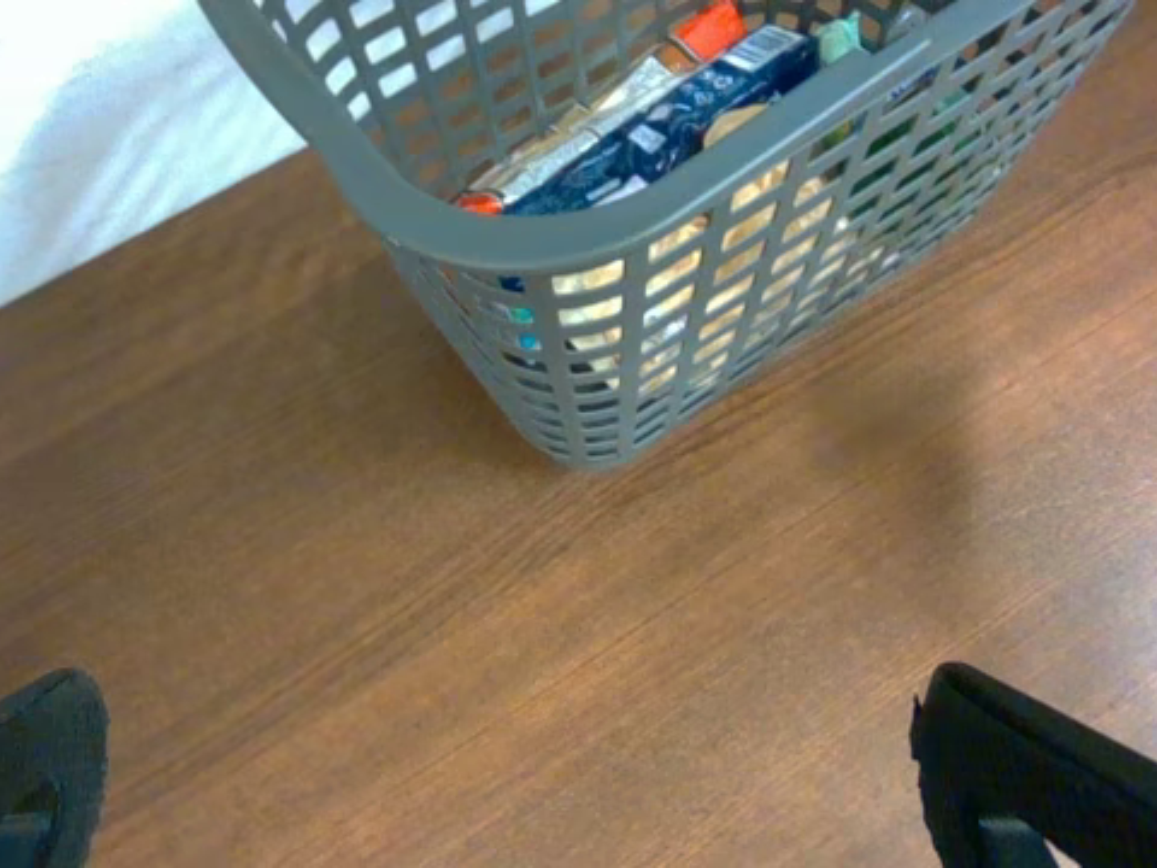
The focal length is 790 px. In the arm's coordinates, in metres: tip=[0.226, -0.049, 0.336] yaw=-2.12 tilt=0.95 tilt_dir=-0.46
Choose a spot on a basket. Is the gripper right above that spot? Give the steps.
Basket: at (415, 88)
Going straight down, the gripper lands at: (613, 817)
Gap right in the image ≈ -0.098 m
Gap up in the image ≈ 0.387 m
Image right, in the arm's axes = (cos(yaw), sin(yaw)) = (cos(-2.12), sin(-2.12)) = (-0.522, -0.853)
Image up, in the arm's axes = (-sin(yaw), cos(yaw)) = (0.853, -0.522)
Move = gap right × image right + gap up × image up = -0.098 × (-0.522, -0.853) + 0.387 × (0.853, -0.522) = (0.381, -0.118) m
Target = tip + move = (0.226, -0.049) + (0.381, -0.118) = (0.607, -0.167) m
Length of the move = √(0.381² + (-0.118)²) = 0.399 m
Lined up (within 0.02 m)? 0.399 ≥ 0.02, so no
